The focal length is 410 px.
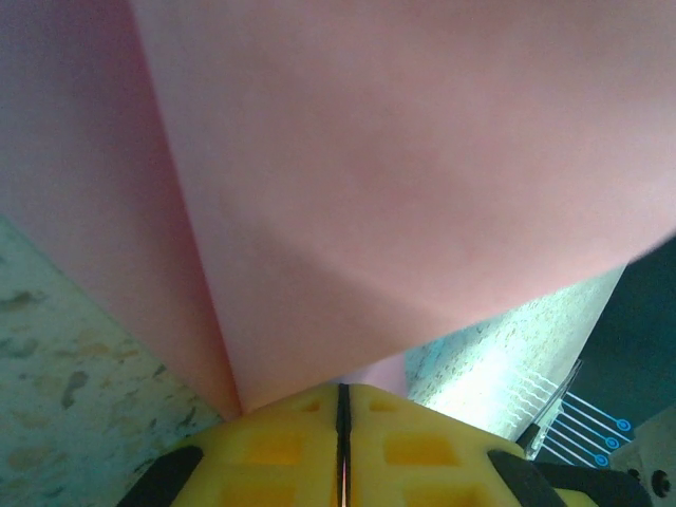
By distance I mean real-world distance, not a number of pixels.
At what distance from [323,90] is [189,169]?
0.028m

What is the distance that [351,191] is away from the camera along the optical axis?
0.274 feet

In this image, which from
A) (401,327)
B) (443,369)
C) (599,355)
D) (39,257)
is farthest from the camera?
(599,355)

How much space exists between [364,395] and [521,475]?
3.2 cm

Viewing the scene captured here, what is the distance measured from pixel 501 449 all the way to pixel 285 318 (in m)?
0.043

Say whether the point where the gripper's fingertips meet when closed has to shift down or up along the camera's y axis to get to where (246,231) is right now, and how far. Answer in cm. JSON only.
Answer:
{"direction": "up", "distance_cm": 3.8}

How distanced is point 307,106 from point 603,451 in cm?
77.7

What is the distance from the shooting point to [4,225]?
37mm

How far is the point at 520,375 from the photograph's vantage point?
0.282 meters

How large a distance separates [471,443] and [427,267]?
0.170 feet

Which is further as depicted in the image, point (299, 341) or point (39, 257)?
point (299, 341)

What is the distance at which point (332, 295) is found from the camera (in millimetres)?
88

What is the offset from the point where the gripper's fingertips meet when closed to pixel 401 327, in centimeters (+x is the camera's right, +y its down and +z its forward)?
(1.6, -1.4, 1.9)

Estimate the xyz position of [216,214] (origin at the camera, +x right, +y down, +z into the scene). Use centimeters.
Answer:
(-1.9, -0.6, 6.4)

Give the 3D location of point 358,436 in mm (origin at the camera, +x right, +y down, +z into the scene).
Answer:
(3, 30, 68)

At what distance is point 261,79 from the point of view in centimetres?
6.1

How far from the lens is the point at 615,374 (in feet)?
2.011

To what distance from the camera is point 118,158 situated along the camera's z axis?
4.7cm

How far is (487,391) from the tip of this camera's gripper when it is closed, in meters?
0.159

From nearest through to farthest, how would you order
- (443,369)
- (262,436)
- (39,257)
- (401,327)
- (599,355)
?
(39,257) < (262,436) < (401,327) < (443,369) < (599,355)

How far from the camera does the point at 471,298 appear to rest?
0.133 metres

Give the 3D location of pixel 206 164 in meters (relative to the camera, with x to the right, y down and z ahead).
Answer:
(-0.019, -0.013, 0.060)

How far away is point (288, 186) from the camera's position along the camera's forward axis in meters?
0.073

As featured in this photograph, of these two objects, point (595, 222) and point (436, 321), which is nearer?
point (436, 321)

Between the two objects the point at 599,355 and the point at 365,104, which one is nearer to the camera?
the point at 365,104

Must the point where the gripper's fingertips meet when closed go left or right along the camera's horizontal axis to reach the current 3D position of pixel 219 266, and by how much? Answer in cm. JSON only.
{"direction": "left", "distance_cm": 2.1}

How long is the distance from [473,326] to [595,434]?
0.653m
